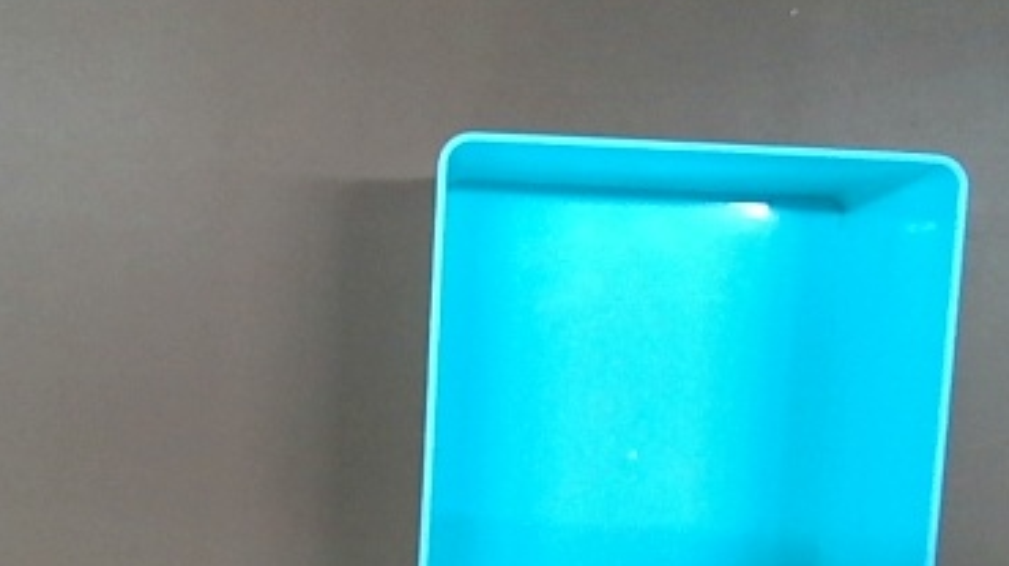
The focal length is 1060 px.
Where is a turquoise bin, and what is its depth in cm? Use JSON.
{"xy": [690, 343], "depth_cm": 58.2}
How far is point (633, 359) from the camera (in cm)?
58.3
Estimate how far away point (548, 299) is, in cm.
58.2
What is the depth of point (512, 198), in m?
0.58
